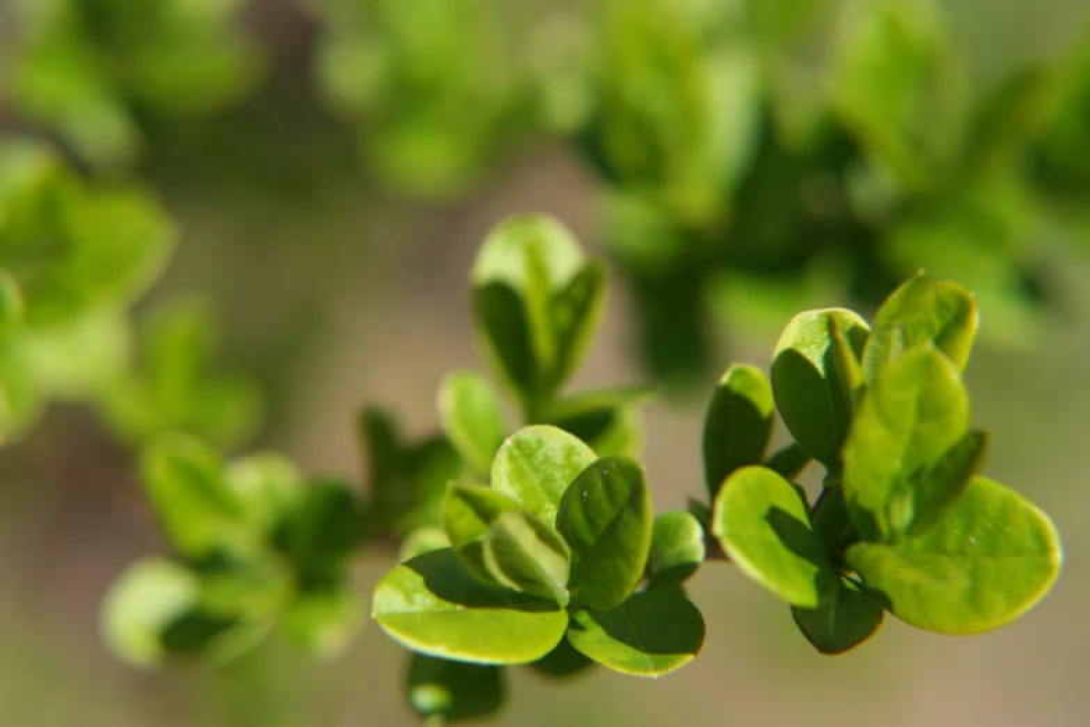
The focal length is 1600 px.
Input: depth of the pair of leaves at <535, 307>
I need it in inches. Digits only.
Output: 6.3
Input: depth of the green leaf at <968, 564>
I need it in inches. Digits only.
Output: 5.2
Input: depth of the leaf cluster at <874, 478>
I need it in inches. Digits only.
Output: 5.0
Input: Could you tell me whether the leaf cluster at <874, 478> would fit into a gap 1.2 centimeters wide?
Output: no
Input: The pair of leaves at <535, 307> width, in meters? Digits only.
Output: 0.013
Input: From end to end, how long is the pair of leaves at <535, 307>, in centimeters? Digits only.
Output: 2.0
